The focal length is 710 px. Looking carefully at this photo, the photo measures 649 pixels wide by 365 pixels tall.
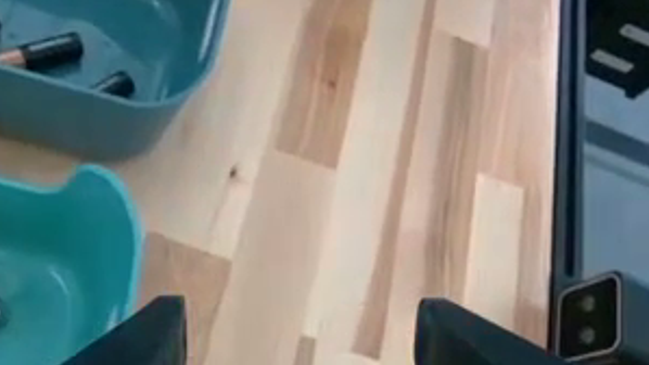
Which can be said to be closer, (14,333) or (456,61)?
(14,333)

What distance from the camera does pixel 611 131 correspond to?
1.737 m

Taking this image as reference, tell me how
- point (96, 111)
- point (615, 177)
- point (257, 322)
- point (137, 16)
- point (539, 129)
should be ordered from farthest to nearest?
point (615, 177) > point (539, 129) > point (137, 16) > point (257, 322) > point (96, 111)

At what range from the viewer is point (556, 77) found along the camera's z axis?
50.4 cm

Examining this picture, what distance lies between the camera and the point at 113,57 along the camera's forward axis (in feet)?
1.230

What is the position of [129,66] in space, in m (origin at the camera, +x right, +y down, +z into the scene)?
(-0.107, -0.063, 0.376)

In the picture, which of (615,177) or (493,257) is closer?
(493,257)

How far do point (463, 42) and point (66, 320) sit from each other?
31.6 centimetres

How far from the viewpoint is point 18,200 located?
28.4 cm

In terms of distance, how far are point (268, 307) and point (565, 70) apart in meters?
0.288

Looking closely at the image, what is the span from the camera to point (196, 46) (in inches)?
14.26

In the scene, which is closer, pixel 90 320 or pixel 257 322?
pixel 90 320

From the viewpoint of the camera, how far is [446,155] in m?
0.435

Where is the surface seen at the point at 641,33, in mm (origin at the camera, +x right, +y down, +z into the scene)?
(304, -143, 731)

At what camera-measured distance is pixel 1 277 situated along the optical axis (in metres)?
0.301

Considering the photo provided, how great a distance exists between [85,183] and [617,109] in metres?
1.708

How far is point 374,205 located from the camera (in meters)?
0.399

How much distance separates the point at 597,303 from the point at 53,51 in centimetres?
30.8

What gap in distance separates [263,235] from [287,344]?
0.189 feet

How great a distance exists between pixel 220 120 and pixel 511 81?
207 mm

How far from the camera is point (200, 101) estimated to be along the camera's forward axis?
387 mm

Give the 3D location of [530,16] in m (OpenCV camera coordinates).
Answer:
(0.143, -0.117, 0.524)

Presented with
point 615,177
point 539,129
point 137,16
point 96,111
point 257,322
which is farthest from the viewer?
point 615,177
